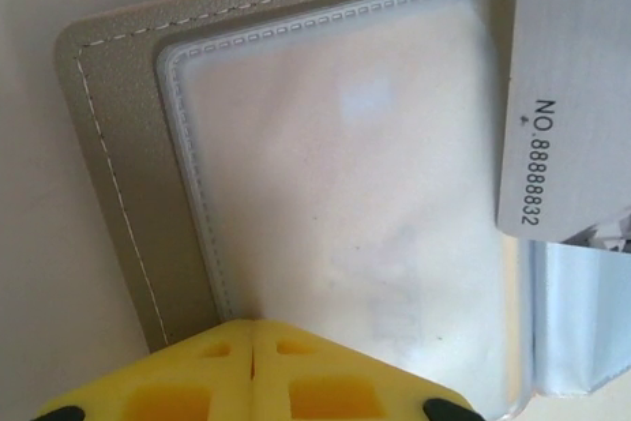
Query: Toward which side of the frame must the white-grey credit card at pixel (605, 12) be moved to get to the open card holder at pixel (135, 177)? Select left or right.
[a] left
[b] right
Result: [a]
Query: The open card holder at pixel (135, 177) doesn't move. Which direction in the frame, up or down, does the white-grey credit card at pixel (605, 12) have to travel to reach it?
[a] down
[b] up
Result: [a]
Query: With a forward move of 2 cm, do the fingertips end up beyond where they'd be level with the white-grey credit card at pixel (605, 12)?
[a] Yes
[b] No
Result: [a]
